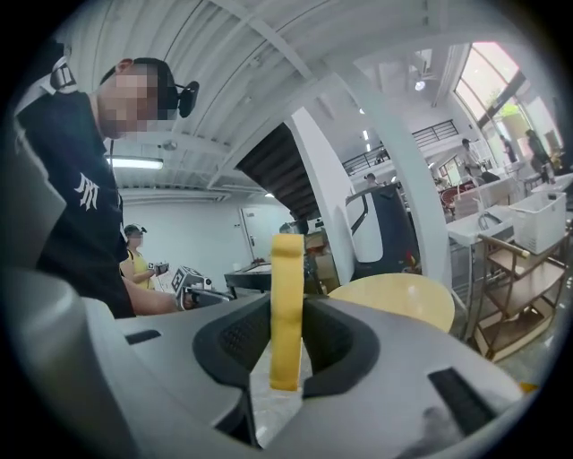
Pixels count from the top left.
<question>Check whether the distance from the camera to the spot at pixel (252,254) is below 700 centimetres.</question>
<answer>Yes</answer>
